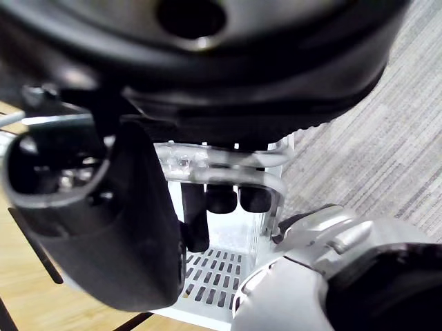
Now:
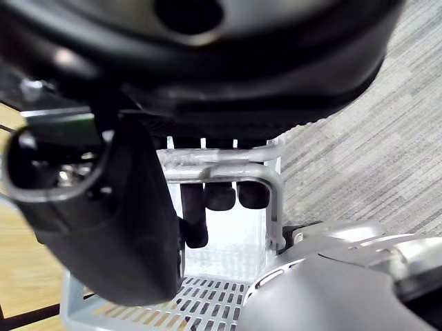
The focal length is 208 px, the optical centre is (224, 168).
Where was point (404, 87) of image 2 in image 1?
hidden
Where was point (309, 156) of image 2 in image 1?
[304, 141]
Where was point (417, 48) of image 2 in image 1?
hidden
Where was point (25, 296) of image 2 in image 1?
out of view
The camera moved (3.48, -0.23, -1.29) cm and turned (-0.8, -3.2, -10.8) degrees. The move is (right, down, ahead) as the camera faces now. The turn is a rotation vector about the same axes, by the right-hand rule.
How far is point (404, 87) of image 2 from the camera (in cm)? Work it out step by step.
Match in image 1: hidden, so can't triangulate
Estimated depth ≈ 60.1 cm
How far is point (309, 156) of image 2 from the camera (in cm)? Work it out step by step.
Match in image 1: (304, 141)
Lens distortion: small
With the camera's turn undone = (304, 141) rotated by (0.8, 3.2, 10.8) degrees = (322, 154)
Shift in x = 322 − 309 = 13 px
Pixels from centre = 322 − 224 = 98 px
Depth = (focal length × move right − pixels from centre × move ahead) ÷ shift = (208 × 3.48 − 98 × (-1.29)) ÷ 13 = (723.84 − (-126.42)) ÷ 13 = 850.26 ÷ 13 = 65.4 cm
